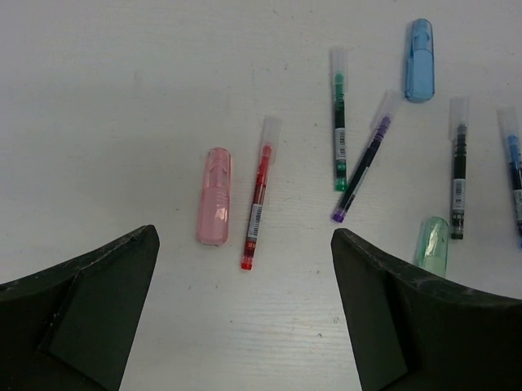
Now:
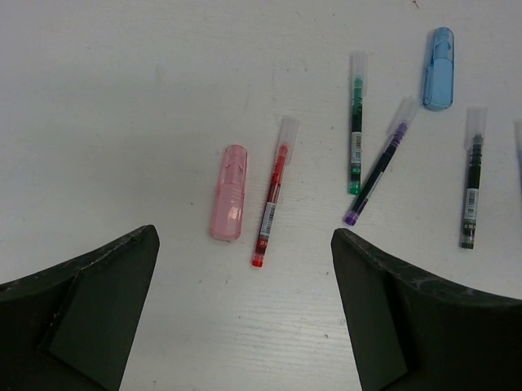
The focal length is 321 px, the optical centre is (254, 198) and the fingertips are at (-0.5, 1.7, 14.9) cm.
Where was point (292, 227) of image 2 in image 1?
[280, 228]
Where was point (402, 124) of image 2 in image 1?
[385, 117]
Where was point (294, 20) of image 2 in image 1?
[271, 19]
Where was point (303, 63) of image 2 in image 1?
[283, 61]
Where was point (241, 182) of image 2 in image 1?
[226, 184]
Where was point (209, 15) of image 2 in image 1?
[185, 19]
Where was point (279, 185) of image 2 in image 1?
[264, 186]
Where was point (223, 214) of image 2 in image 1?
[209, 218]
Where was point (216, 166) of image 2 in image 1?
[200, 170]
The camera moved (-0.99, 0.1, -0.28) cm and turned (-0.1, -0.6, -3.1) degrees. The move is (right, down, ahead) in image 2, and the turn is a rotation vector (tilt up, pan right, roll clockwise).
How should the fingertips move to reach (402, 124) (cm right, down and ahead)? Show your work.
Match in image 1: (385, 117)
Lens distortion: small
Without the rotation = (385, 117) rotated by (0.1, 0.6, 3.1) degrees = (393, 123)
Parallax in x = 393 - 402 = -9 px, too small to triangulate
Estimated depth ≈ 30.7 cm
Right of the camera = (x - centre x) × depth / focal length = (402 - 254) × 30.7 / 321 = 14.2 cm
Down from the camera = (y - centre y) × depth / focal length = (124 - 198) × 30.7 / 321 = -7.1 cm
Offset = (right, down, depth) - fingertips = (14.2, -7.1, 30.7) - (-0.5, 1.7, 14.9) = (14.7, -8.8, 15.8) cm
Between the fingers? no
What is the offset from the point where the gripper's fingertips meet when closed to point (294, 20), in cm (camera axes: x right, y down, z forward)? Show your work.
Match in image 1: (271, 19)
Lens distortion: small
Without the rotation = (271, 19) rotated by (0.1, 0.6, 3.1) degrees = (284, 19)
Parallax in x = 284 - 294 = -10 px
Pixels from centre = 284 - 254 = 30 px
Depth = (focal length × move right - pixels from centre × move ahead) / parallax = (321 × (-0.99) - 30 × (-0.28)) / (-10) = (-317.79 - (-8.4)) / (-10) = -309.39 / (-10) = 30.9 cm
Right of the camera ≈ 3.8 cm
Down from the camera ≈ -17.3 cm
Offset = (right, down, depth) - fingertips = (3.8, -17.3, 30.9) - (-0.5, 1.7, 14.9) = (4.3, -19.0, 16.0) cm
Between the fingers? no
